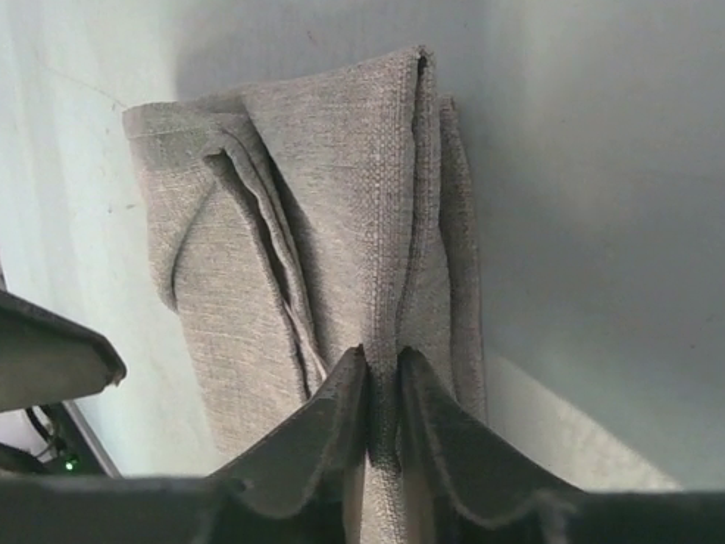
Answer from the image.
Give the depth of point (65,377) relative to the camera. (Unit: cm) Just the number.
15.4
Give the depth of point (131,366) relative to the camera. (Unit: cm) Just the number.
39.1
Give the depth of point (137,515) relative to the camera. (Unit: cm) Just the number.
3.3
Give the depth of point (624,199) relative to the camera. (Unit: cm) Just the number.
11.3
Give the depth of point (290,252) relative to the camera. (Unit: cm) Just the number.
18.1
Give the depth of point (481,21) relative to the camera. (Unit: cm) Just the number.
12.8
